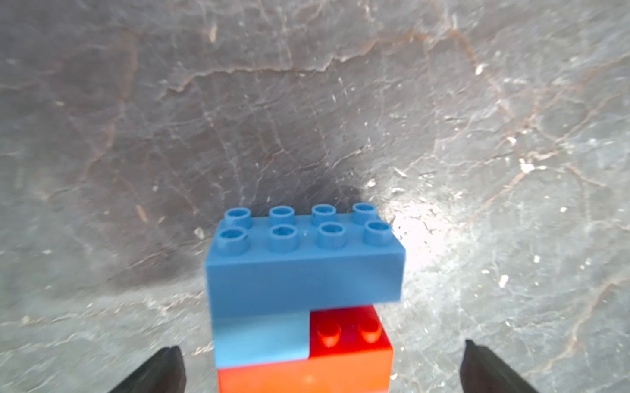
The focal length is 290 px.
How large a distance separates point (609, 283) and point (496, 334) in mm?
67

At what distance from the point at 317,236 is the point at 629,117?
0.481 feet

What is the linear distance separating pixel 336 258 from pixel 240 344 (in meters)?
0.04

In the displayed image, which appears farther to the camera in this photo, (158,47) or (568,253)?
(568,253)

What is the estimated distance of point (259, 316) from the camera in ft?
0.29

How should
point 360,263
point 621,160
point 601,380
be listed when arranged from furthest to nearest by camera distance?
point 601,380 → point 621,160 → point 360,263

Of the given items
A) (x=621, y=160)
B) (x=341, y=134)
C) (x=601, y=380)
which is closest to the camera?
(x=341, y=134)

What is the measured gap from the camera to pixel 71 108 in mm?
96

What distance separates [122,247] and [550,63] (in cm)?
17.9

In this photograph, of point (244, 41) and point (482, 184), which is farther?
point (482, 184)

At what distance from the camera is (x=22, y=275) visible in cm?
10.9

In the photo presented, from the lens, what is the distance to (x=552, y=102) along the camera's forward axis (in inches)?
4.65

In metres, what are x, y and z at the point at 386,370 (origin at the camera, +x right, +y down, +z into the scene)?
(0.027, 0.061, 0.105)

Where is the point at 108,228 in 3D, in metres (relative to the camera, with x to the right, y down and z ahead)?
(-0.077, 0.011, 0.108)

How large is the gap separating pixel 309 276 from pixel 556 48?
0.12 m

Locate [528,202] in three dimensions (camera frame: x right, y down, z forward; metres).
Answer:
(0.098, 0.003, 0.131)

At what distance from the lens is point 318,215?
0.343 feet

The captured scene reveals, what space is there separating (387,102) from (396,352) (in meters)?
0.12

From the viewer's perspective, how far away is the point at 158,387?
0.08 m

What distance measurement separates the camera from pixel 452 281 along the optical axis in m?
0.14

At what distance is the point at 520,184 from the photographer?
12.7 cm

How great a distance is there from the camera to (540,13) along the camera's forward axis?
0.351 feet

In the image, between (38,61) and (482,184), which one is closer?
(38,61)
